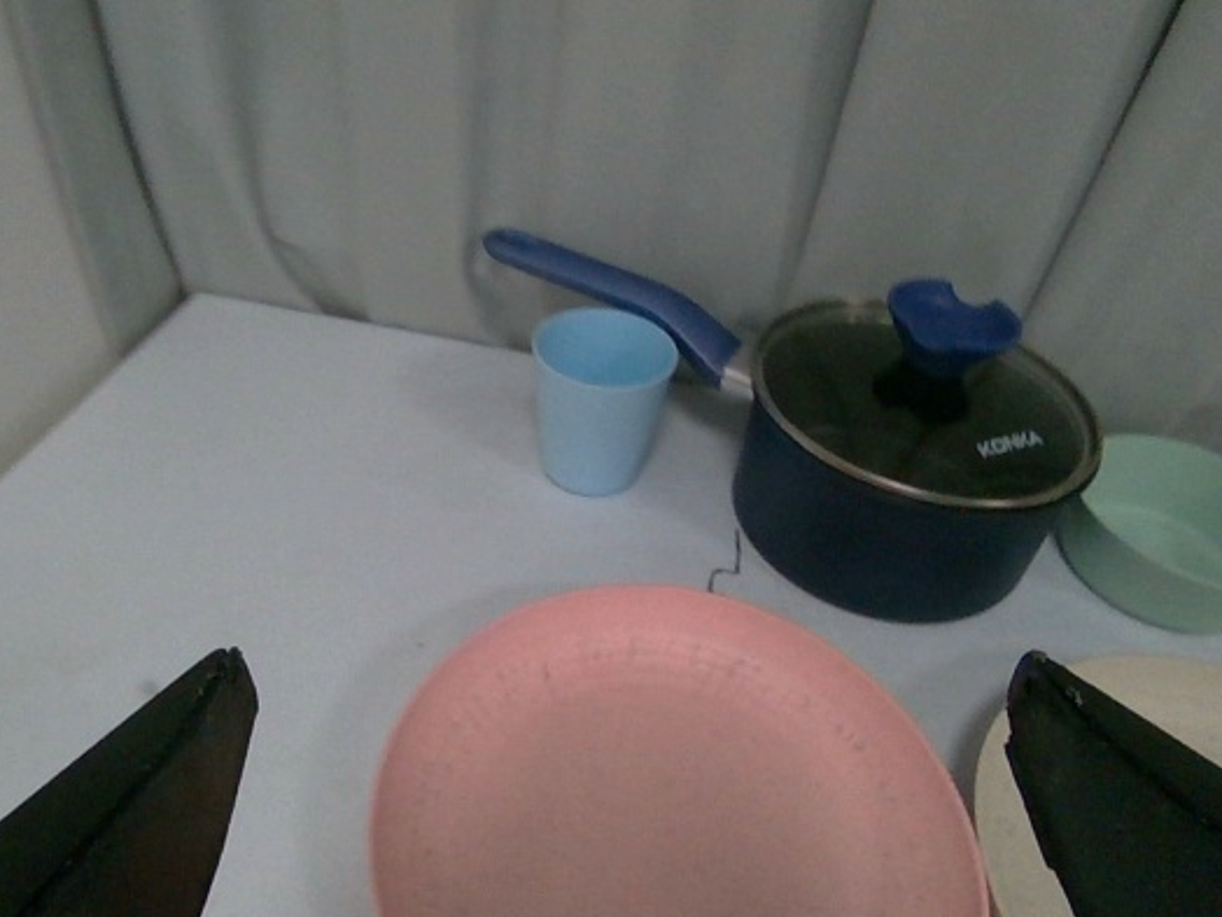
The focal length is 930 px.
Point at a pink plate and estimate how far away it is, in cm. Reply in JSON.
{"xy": [654, 801], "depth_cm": 37.9}
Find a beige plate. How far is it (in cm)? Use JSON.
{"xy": [1213, 708], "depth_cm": 40.7}
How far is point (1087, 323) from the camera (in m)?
0.501
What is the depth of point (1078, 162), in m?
0.447
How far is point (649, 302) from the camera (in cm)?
51.3
